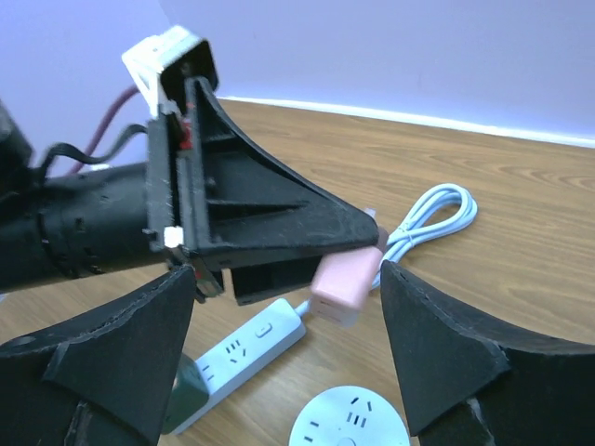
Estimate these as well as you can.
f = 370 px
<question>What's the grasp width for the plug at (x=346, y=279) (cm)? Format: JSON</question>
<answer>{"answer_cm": 2.6}</answer>
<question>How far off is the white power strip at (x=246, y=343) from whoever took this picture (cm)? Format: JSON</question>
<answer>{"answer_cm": 38.2}</answer>
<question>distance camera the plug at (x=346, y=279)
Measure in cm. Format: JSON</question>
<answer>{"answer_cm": 16.7}</answer>
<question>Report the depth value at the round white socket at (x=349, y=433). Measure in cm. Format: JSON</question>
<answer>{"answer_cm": 29.9}</answer>
